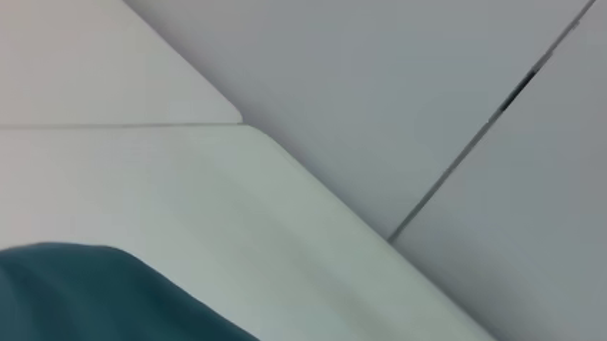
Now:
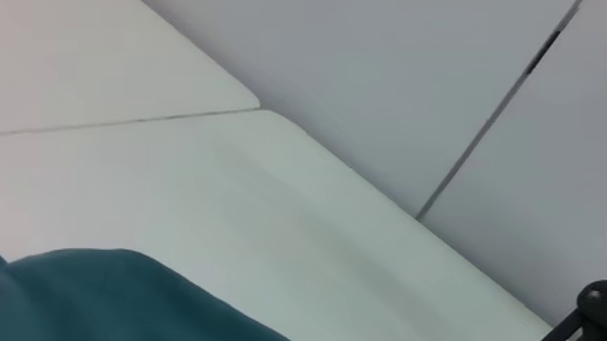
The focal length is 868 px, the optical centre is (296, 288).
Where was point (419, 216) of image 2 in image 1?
[391, 239]
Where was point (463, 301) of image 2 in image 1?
[428, 325]
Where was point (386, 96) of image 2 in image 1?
[366, 121]
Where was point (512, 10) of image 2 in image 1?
[492, 49]
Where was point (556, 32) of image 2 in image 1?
[531, 73]
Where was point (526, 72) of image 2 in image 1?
[500, 108]
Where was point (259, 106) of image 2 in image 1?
[241, 121]
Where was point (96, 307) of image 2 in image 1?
[80, 300]
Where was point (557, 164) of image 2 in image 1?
[526, 199]
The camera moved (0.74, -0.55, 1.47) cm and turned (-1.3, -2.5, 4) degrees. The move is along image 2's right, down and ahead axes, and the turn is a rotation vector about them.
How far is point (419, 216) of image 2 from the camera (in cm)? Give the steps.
In image 1: (391, 239)
Lens distortion: small
With the camera's turn undone = (391, 239) rotated by (1.3, 2.5, -4) degrees = (425, 211)
Shift in x = 425 − 419 = 6 px, too small to triangulate
Depth by eye ≈ 81.5 cm
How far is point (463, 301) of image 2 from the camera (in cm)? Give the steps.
In image 1: (428, 325)
Lens distortion: small
With the camera's turn undone = (428, 325) rotated by (1.3, 2.5, -4) degrees = (469, 295)
Shift in x = 469 − 463 = 6 px, too small to triangulate
Depth by eye ≈ 71.2 cm
